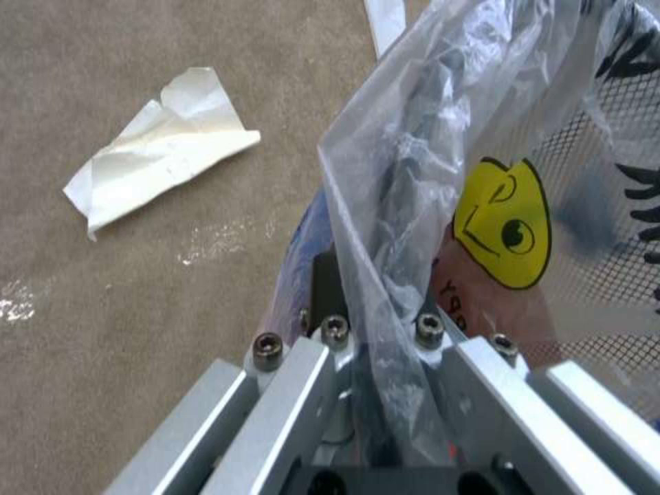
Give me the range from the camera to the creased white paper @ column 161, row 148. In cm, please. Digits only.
46.7
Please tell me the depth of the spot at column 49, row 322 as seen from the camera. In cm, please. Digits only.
39.3
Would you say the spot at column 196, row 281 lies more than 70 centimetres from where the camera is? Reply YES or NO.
NO
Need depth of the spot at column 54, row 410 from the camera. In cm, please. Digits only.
36.6
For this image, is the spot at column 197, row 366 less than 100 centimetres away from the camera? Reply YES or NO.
YES
